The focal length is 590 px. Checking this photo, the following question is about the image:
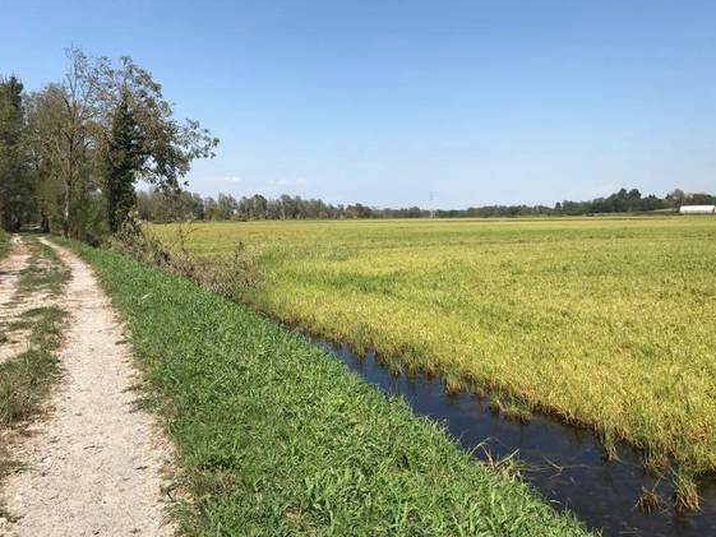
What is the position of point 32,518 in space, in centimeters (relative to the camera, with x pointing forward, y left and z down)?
(478, 265, 203)

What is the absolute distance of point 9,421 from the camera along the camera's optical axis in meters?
6.90

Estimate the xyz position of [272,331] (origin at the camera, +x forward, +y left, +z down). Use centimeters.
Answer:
(1168, 170, 125)

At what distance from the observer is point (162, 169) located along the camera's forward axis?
4055 centimetres

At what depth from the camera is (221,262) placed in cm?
2652

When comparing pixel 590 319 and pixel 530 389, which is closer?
pixel 530 389

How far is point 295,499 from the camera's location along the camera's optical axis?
4672 mm

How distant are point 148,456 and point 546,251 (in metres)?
38.3

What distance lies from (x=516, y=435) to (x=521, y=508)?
3.97m

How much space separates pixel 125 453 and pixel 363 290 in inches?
654

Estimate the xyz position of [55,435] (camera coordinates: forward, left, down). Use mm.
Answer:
(6636, 3415, 1889)

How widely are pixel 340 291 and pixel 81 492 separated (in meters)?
16.8

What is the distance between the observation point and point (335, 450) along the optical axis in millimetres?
5672

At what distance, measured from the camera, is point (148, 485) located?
17.5 ft

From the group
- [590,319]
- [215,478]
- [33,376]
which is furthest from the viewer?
[590,319]

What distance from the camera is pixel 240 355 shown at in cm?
904

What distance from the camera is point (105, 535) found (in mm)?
4540

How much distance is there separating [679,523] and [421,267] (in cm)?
2421

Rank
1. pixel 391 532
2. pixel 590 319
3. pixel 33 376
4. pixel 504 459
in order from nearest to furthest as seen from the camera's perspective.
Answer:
pixel 391 532
pixel 504 459
pixel 33 376
pixel 590 319

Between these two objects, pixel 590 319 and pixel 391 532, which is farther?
pixel 590 319

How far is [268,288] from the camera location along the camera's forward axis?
23.1 meters

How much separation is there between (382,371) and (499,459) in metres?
4.97

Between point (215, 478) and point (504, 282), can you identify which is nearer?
point (215, 478)
